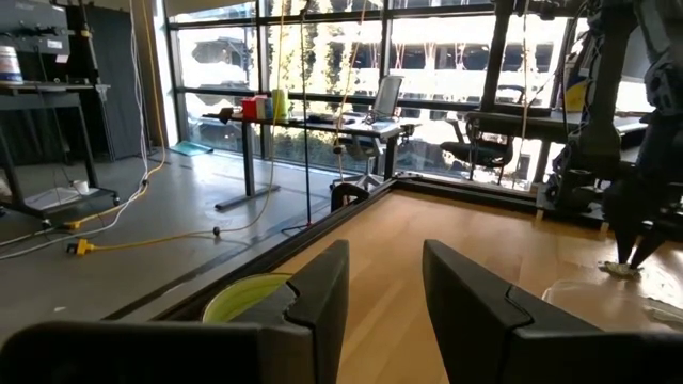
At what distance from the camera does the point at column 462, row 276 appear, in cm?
roughly 7.8 cm
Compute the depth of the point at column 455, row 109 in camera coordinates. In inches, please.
roughly 117.1 in
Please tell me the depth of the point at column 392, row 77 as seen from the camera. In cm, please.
roughly 289.5 cm
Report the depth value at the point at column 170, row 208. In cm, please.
roughly 279.7 cm
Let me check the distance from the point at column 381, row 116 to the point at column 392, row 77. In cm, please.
roughly 38.1 cm
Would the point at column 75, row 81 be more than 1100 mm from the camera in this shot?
yes
